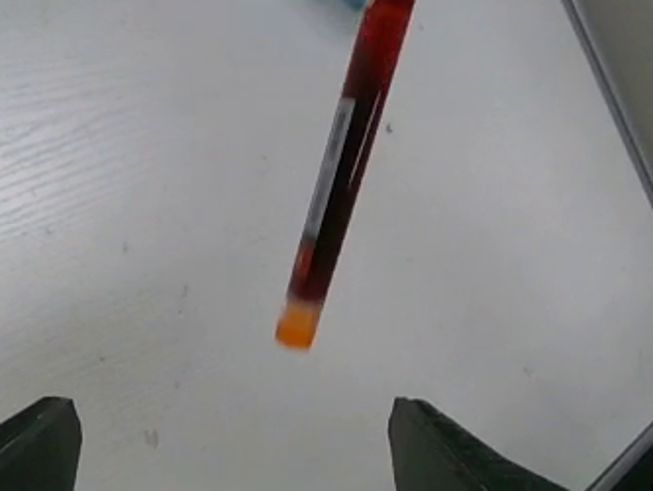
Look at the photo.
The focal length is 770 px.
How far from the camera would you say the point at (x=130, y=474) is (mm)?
Around 302 mm.
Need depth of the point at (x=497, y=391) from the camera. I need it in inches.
Estimated at 17.9 in.
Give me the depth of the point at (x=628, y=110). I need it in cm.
About 69.3 cm from the camera.
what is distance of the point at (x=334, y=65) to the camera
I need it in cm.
Depth: 45.1 cm.
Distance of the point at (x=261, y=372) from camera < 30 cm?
No
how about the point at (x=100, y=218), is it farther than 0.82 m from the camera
No
